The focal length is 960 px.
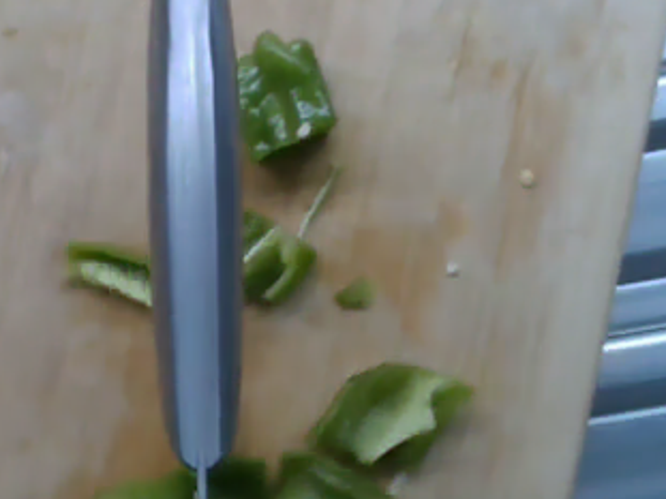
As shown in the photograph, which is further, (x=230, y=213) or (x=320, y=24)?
(x=320, y=24)

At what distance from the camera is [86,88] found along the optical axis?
0.292 meters

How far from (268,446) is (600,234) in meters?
0.117

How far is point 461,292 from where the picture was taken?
0.296 meters

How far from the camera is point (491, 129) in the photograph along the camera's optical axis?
29.8cm

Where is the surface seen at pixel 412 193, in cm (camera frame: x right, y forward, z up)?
(2.4, 29.6, 1.7)

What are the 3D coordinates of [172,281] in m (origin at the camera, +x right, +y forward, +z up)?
(-0.026, 0.154, -0.005)

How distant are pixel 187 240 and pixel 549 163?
0.172 meters

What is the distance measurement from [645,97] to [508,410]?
3.98 inches

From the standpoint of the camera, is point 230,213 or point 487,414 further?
point 487,414

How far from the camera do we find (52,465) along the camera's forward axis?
28.8 cm

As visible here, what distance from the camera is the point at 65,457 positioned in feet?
0.946

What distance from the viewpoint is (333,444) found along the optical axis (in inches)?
11.28

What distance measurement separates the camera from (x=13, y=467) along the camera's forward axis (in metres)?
0.288

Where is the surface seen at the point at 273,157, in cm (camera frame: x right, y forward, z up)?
(-1.8, 29.4, 2.8)

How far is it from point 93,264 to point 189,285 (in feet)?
0.471

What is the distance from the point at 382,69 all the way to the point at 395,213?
0.044 metres

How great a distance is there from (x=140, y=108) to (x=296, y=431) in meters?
0.110

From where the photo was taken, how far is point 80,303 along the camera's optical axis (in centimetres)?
29.0

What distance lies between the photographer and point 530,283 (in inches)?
11.71

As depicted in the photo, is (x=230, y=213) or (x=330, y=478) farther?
(x=330, y=478)
